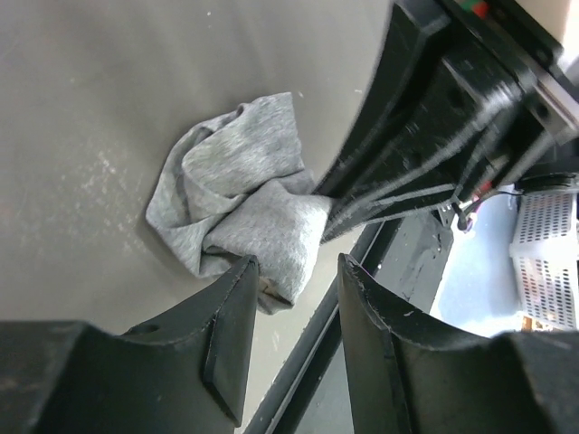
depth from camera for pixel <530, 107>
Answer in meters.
0.113
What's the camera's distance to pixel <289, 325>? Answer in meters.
0.226
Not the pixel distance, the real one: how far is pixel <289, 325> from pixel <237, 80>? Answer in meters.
0.150
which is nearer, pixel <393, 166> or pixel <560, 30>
pixel <560, 30>
